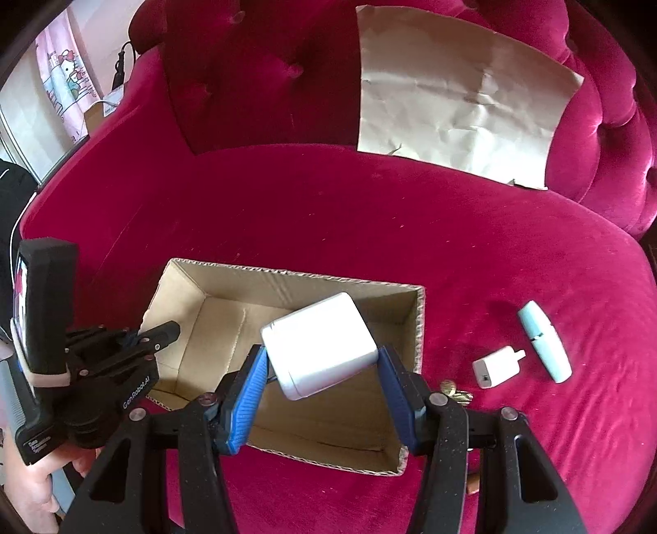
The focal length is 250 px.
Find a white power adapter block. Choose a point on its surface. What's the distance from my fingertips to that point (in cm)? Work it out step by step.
Where the fingertips would meet: pixel (327, 357), depth ~ 12.9 cm
White power adapter block: pixel (320, 347), depth ~ 11.5 cm
Forward = object depth - fingertip depth = 11.5 - 12.9 = -1.4 cm
Right of the fingertips ~ -0.3 cm
Down from the fingertips ~ -0.9 cm
Total distance = sqrt(forward**2 + right**2 + down**2) = sqrt((-1.4)**2 + (-0.3)**2 + (-0.9)**2) = 1.7 cm
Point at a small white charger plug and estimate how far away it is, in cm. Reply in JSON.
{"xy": [495, 366], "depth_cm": 16.6}
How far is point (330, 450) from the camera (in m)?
0.160
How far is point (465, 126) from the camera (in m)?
0.269
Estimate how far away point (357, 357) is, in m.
0.112
